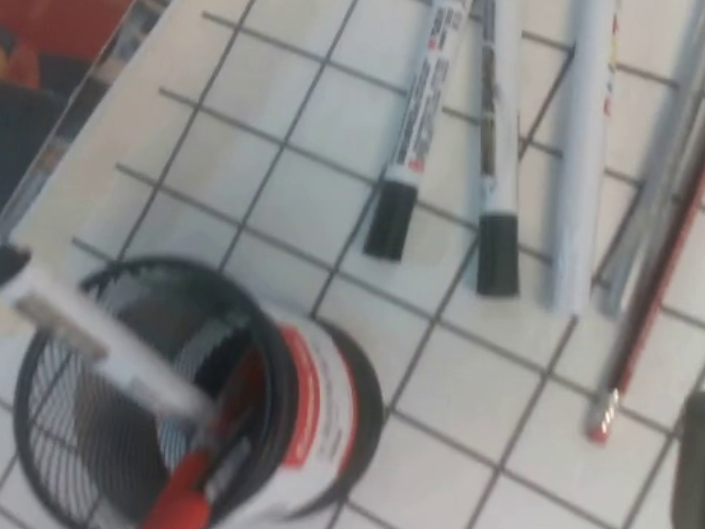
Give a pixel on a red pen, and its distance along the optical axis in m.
[194, 485], 0.286 m

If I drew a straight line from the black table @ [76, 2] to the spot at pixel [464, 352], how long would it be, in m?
No black table in view, so I can't say.

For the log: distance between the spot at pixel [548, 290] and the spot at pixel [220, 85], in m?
0.176 m.

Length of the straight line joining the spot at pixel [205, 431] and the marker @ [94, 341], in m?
0.047 m.

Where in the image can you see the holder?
[300, 411]

